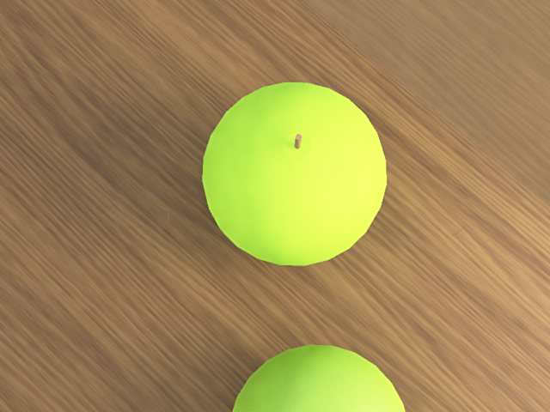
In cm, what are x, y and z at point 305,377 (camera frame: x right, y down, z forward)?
(1.1, 6.4, 27.8)

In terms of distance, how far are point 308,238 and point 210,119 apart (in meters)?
0.102

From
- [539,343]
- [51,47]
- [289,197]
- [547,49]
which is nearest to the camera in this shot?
[289,197]

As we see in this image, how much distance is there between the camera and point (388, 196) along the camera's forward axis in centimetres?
35.9

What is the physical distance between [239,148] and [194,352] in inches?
4.02

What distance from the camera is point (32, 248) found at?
35.0cm

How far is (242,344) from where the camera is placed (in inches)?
13.39

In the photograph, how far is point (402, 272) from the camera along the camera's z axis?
1.147 ft

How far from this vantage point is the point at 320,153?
0.947 feet

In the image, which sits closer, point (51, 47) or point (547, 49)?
point (51, 47)

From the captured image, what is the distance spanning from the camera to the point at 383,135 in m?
0.367

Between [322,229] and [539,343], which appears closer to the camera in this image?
[322,229]

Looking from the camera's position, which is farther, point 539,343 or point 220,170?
point 539,343

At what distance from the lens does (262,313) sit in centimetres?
34.4

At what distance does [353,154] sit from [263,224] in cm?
4.5

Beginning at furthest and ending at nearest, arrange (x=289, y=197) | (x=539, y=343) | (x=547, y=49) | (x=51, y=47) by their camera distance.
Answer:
(x=547, y=49), (x=51, y=47), (x=539, y=343), (x=289, y=197)

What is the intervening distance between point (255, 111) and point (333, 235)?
5.8 cm

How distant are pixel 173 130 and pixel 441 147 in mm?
131

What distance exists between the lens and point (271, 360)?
0.298 metres

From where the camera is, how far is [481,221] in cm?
35.6

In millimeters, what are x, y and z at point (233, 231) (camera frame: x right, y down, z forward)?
(-17, 10, 306)

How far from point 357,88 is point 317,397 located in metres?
0.165

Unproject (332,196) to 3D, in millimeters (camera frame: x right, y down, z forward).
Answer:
(22, -4, 289)
